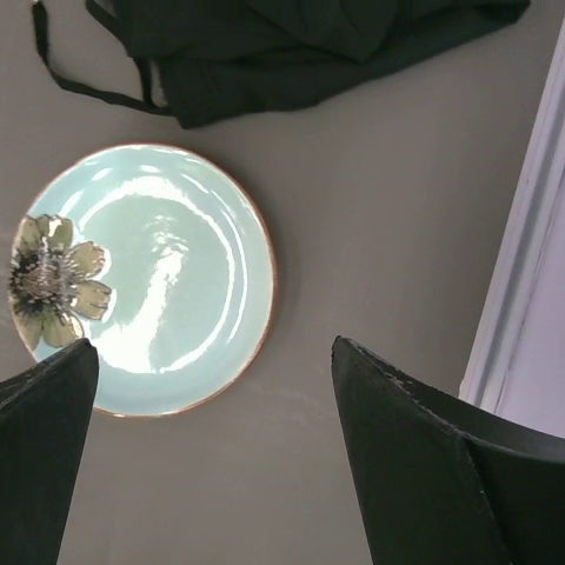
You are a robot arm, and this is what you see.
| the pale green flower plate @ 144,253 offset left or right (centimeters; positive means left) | 5.7 |
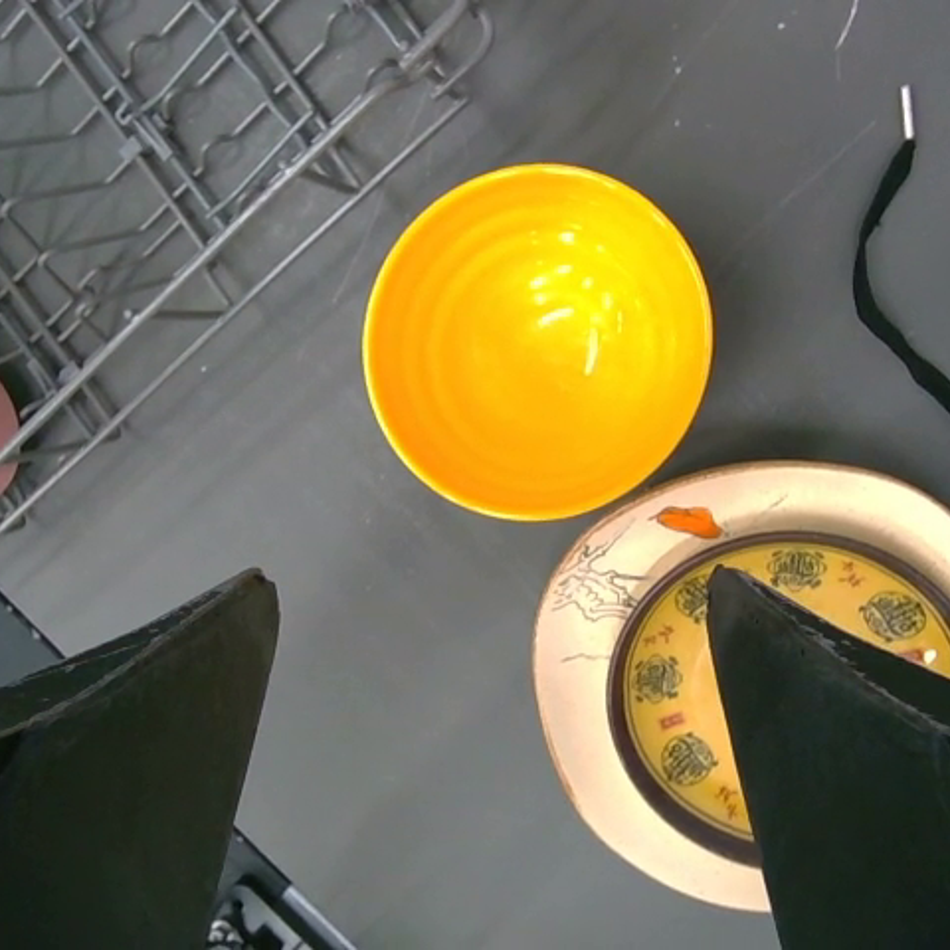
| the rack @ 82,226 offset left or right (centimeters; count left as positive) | 21.4 |
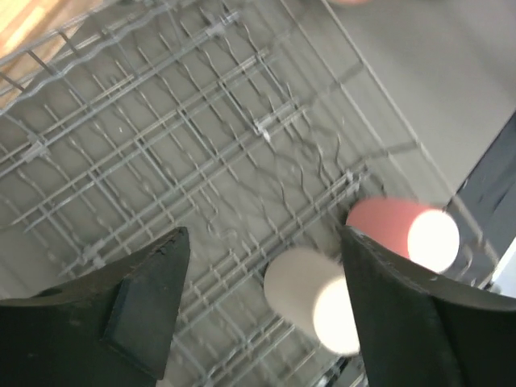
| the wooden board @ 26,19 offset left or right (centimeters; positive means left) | 22.0 |
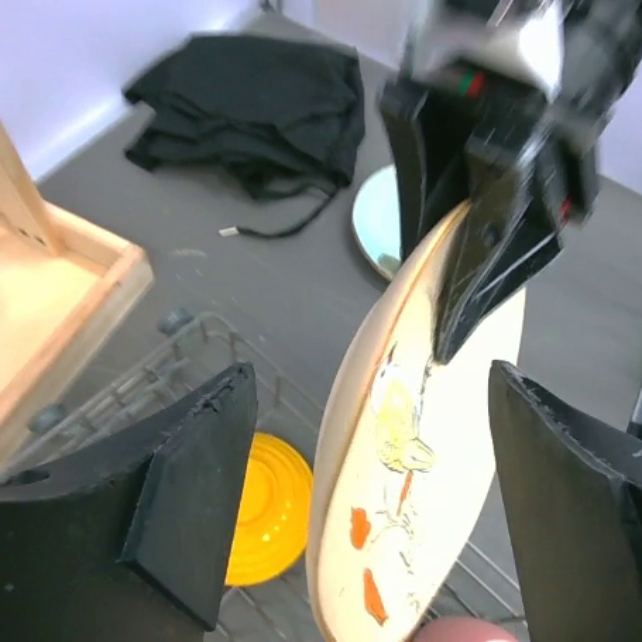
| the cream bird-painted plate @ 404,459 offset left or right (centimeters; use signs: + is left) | -1.6 |
